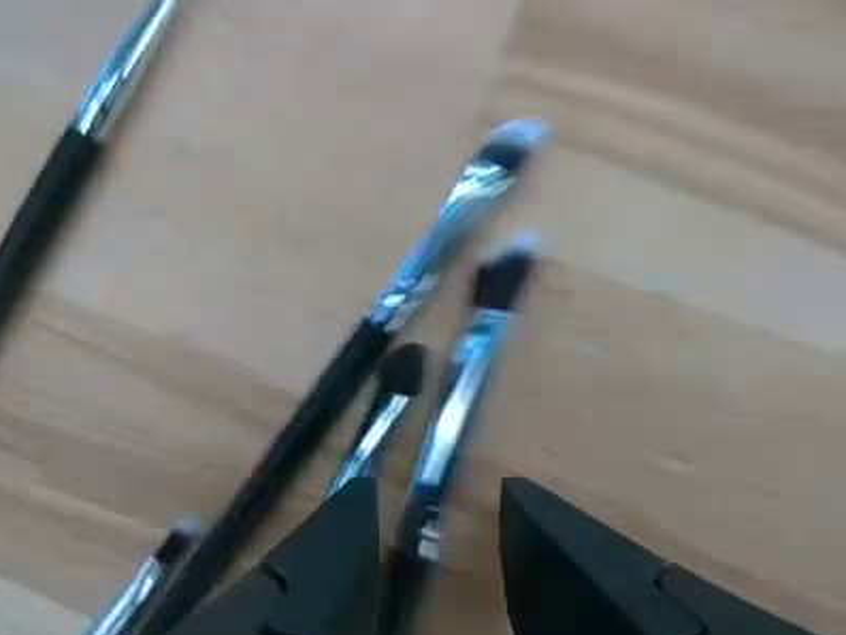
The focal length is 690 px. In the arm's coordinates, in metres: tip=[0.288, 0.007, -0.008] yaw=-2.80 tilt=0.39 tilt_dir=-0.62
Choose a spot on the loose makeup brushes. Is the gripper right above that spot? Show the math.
Loose makeup brushes: at (327, 416)
Spot straight below the gripper: (454, 492)
Offset right in the picture: about -0.022 m
Offset up in the picture: about 0.012 m
Picture right, in the arm's axes = (cos(yaw), sin(yaw)) = (cos(-2.80), sin(-2.80)) = (-0.942, -0.335)
Picture up, in the arm's axes = (-sin(yaw), cos(yaw)) = (0.335, -0.942)
Move = offset right * picture right + offset up * picture up = -0.022 * (-0.942, -0.335) + 0.012 * (0.335, -0.942) = (0.025, -0.004) m
Goal = tip + move = (0.288, 0.007) + (0.025, -0.004) = (0.313, 0.003) m
Length of the move = sqrt(0.025^2 + (-0.004)^2) = 0.025 m
Lined up (within 0.02 m)? 0.025 >= 0.02, so no
